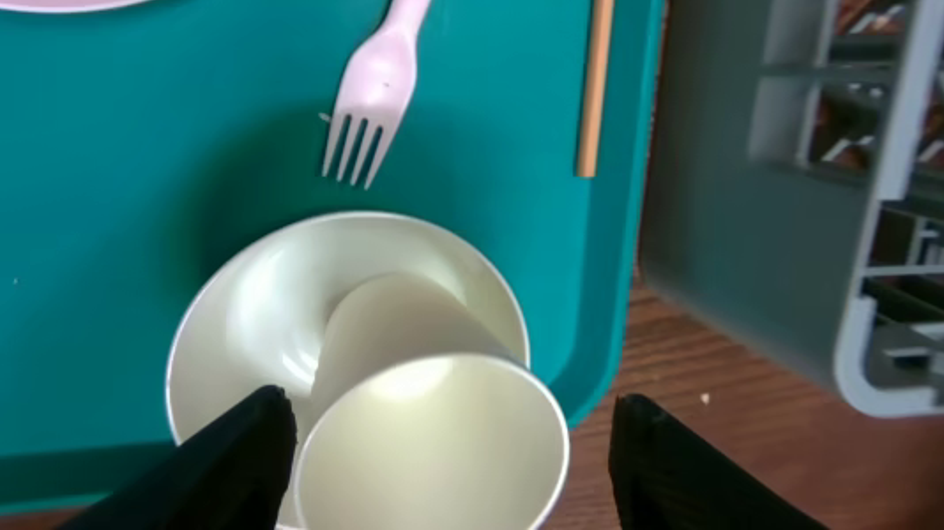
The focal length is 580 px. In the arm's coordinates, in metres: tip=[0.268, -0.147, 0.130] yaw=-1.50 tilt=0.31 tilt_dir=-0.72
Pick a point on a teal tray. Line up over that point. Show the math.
Teal tray: at (108, 135)
Where the gripper would land: (383, 246)
Gap right in the picture ≈ -0.090 m
Gap up in the picture ≈ 0.034 m
Picture right, in the arm's axes = (cos(yaw), sin(yaw)) = (cos(-1.50), sin(-1.50)) = (0.071, -0.997)
Picture up, in the arm's axes = (-sin(yaw), cos(yaw)) = (0.997, 0.071)
Move = gap right * picture right + gap up * picture up = -0.090 * (0.071, -0.997) + 0.034 * (0.997, 0.071) = (0.028, 0.092) m
Goal = tip + move = (0.268, -0.147) + (0.028, 0.092) = (0.296, -0.055) m
Distance to move = sqrt(0.028^2 + 0.092^2) = 0.096 m
Lined up to begin with (within 0.02 m)? 0.096 >= 0.02, so no
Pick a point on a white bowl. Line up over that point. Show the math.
White bowl: at (253, 324)
Where the gripper would land: (383, 246)
Gap right in the picture ≈ -0.045 m
Gap up in the picture ≈ -0.030 m
Picture right, in the arm's axes = (cos(yaw), sin(yaw)) = (cos(-1.50), sin(-1.50)) = (0.071, -0.997)
Picture up, in the arm's axes = (-sin(yaw), cos(yaw)) = (0.997, 0.071)
Move = gap right * picture right + gap up * picture up = -0.045 * (0.071, -0.997) + (-0.030) * (0.997, 0.071) = (-0.033, 0.043) m
Goal = tip + move = (0.268, -0.147) + (-0.033, 0.043) = (0.235, -0.104) m
Distance to move = sqrt((-0.033)^2 + 0.043^2) = 0.054 m
Lined up to begin with (within 0.02 m)? 0.054 >= 0.02, so no
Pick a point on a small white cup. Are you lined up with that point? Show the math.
Small white cup: at (446, 417)
Where the gripper would land: (383, 246)
Gap right in the picture ≈ 0.020 m
Gap up in the picture ≈ -0.065 m
Picture right, in the arm's axes = (cos(yaw), sin(yaw)) = (cos(-1.50), sin(-1.50)) = (0.071, -0.997)
Picture up, in the arm's axes = (-sin(yaw), cos(yaw)) = (0.997, 0.071)
Move = gap right * picture right + gap up * picture up = 0.020 * (0.071, -0.997) + (-0.065) * (0.997, 0.071) = (-0.063, -0.025) m
Goal = tip + move = (0.268, -0.147) + (-0.063, -0.025) = (0.205, -0.172) m
Distance to move = sqrt((-0.063)^2 + (-0.025)^2) = 0.068 m
Lined up (within 0.02 m)? 0.068 >= 0.02, so no
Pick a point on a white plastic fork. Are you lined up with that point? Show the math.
White plastic fork: at (379, 76)
Where the gripper would land: (383, 246)
Gap right in the picture ≈ 0.003 m
Gap up in the picture ≈ 0.054 m
Picture right, in the arm's axes = (cos(yaw), sin(yaw)) = (cos(-1.50), sin(-1.50)) = (0.071, -0.997)
Picture up, in the arm's axes = (-sin(yaw), cos(yaw)) = (0.997, 0.071)
Move = gap right * picture right + gap up * picture up = 0.003 * (0.071, -0.997) + 0.054 * (0.997, 0.071) = (0.054, 0.001) m
Goal = tip + move = (0.268, -0.147) + (0.054, 0.001) = (0.322, -0.146) m
Distance to move = sqrt(0.054^2 + 0.001^2) = 0.054 m
Lined up (within 0.02 m)? 0.054 >= 0.02, so no
